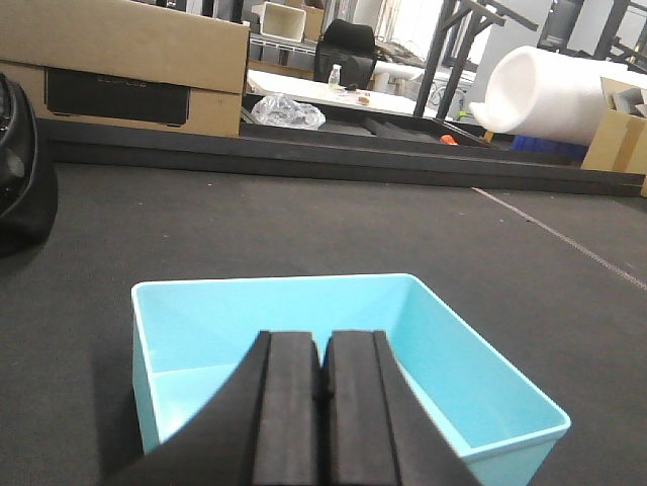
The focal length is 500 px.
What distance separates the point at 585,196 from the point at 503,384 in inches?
44.85

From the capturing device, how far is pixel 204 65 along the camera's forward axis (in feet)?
3.548

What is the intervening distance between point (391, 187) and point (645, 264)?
1.772 feet

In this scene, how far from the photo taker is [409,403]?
88mm

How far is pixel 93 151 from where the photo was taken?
1.016m

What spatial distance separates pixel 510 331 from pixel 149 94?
2.750 ft

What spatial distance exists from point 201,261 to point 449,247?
0.462 meters

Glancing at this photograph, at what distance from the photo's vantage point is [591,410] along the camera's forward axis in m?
0.583

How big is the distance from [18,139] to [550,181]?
1.292 meters

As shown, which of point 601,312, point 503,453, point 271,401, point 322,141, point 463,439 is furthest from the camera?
point 322,141

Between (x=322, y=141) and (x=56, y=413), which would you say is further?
(x=322, y=141)

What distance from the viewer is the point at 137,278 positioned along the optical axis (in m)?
0.658

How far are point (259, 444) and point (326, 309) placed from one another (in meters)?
0.490

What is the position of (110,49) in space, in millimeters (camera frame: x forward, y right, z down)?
(994, -398, -341)

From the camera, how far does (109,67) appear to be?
1010mm

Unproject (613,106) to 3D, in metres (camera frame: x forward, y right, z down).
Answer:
(1.441, 0.864, -0.328)

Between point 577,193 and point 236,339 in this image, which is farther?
point 577,193

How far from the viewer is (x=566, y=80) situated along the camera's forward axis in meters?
1.369

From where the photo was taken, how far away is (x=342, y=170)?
46.32 inches

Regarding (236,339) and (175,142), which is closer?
(236,339)

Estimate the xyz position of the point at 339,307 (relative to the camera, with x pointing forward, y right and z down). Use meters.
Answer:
(0.568, 0.031, 0.098)

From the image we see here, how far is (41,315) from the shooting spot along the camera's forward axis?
56.4 centimetres

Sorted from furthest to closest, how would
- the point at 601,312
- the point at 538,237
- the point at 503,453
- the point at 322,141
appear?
the point at 322,141
the point at 538,237
the point at 601,312
the point at 503,453
